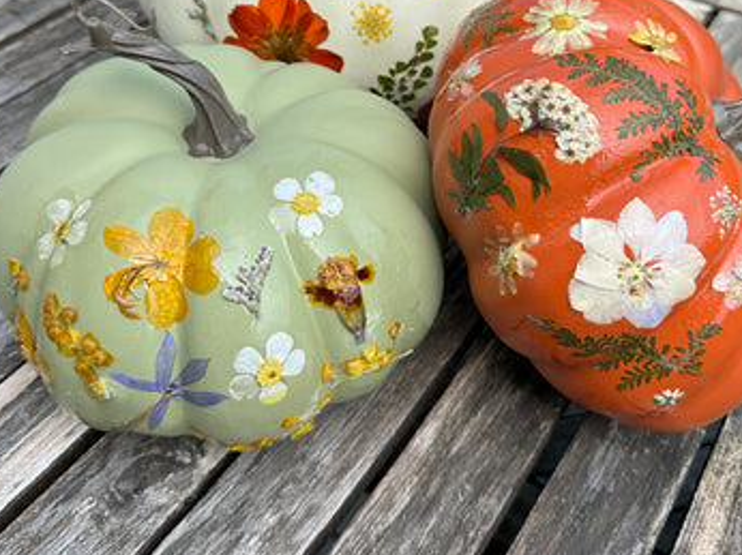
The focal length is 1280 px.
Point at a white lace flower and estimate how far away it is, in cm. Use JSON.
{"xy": [633, 266], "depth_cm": 43.4}
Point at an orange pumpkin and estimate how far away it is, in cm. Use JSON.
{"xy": [622, 200], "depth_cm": 43.5}
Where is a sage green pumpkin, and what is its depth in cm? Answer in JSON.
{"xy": [213, 247], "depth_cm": 43.1}
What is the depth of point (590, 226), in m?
0.436
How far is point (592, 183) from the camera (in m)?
0.439
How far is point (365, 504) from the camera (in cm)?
45.5
